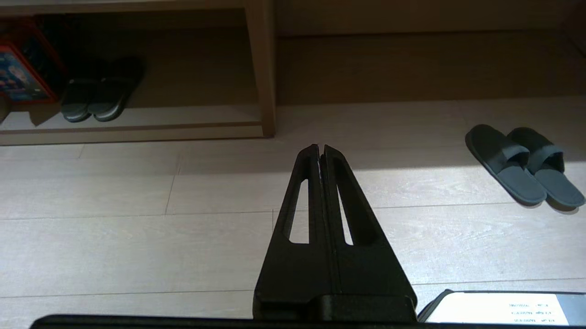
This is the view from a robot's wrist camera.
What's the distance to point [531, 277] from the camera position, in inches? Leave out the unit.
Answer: 27.1
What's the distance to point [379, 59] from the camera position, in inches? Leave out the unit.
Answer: 43.9
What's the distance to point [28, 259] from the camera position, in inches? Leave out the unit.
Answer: 28.8
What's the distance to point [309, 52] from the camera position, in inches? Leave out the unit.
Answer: 45.2
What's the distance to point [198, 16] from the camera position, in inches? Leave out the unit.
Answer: 43.4
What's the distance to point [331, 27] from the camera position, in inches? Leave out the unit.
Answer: 46.3
